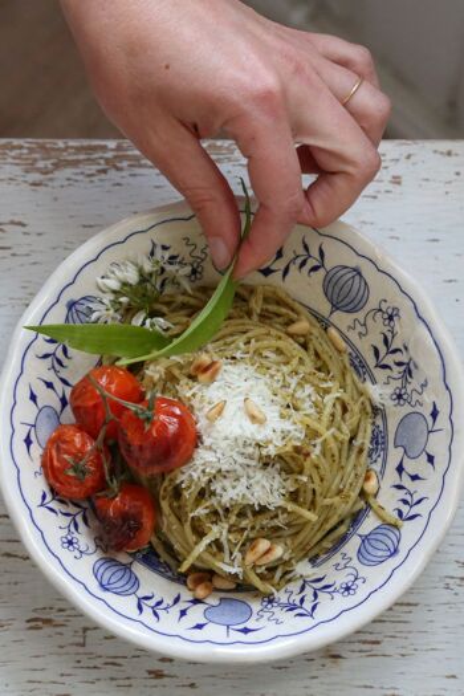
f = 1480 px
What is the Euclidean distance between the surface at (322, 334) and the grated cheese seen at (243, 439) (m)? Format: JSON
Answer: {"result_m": 0.090}
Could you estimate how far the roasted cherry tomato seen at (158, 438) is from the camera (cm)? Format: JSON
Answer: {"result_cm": 69.2}
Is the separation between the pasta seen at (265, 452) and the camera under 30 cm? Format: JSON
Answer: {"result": false}
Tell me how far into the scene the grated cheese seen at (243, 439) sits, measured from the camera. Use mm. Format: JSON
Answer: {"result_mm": 704}
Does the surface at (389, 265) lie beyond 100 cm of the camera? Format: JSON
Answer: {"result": false}
